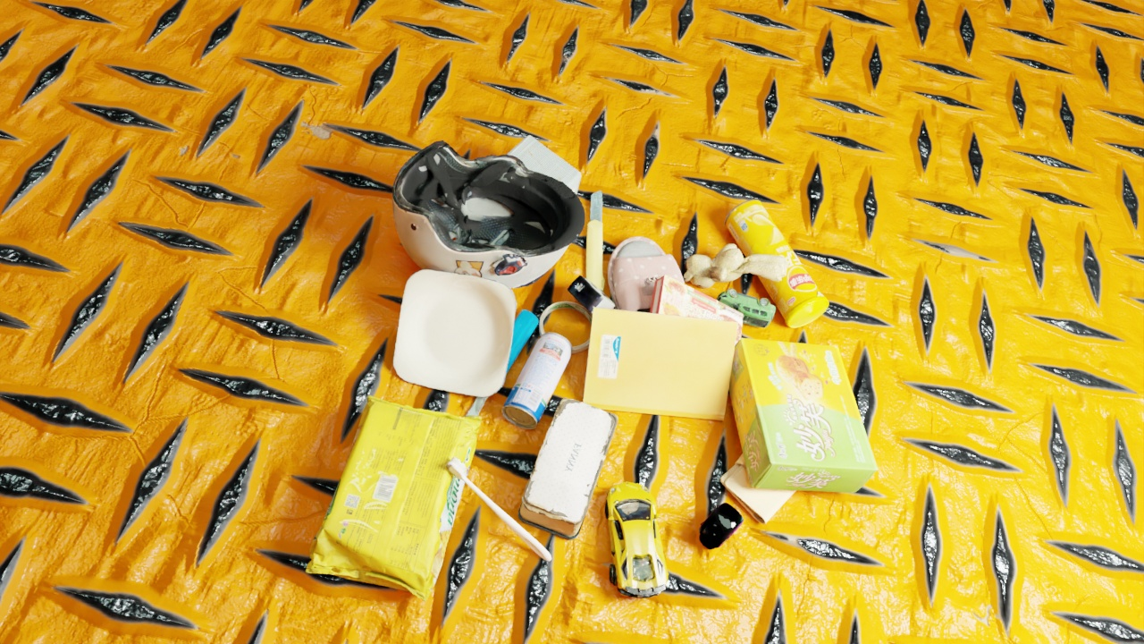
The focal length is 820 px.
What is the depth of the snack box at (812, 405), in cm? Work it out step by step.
Endpoints: (803, 343), (803, 490)
True span ≈ 20.4 cm
Apparent span = 490 - 343 = 147 px
Distance = focal length * true span / apparent span = 820 * 20.4 / 147 = 113.8 cm
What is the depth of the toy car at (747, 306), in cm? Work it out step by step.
Endpoints: (718, 297), (775, 312)
True span ≈ 9.2 cm
Apparent span = sqrt((775 - 718)^2 + (312 - 297)^2) = 59 px
Distance = focal length * true span / apparent span = 820 * 9.2 / 59 = 127.9 cm
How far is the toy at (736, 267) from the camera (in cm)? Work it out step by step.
Endpoints: (683, 274), (789, 263)
True span ≈ 16.3 cm
Apparent span = sqrt((789 - 683)^2 + (274 - 263)^2) = 107 px
Distance = focal length * true span / apparent span = 820 * 16.3 / 107 = 124.9 cm
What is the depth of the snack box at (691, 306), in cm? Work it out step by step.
Endpoints: (654, 292), (743, 319)
True span ≈ 13.6 cm
Apparent span = sqrt((743 - 654)^2 + (319 - 292)^2) = 93 px
Distance = focal length * true span / apparent span = 820 * 13.6 / 93 = 119.9 cm
